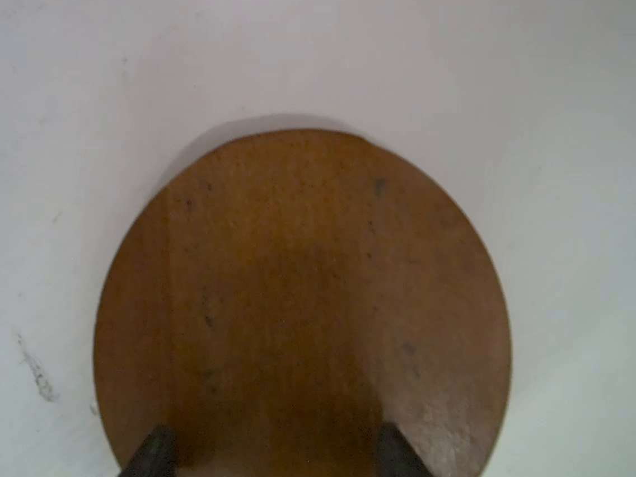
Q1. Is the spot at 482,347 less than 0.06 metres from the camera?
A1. No

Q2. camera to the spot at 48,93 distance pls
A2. Close to 0.100 metres.

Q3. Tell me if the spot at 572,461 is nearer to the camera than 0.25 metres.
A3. Yes

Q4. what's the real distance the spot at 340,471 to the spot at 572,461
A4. Somewhere around 0.069 metres.

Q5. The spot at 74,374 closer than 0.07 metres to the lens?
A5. No

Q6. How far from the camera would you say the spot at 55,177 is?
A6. It's 0.101 metres away.

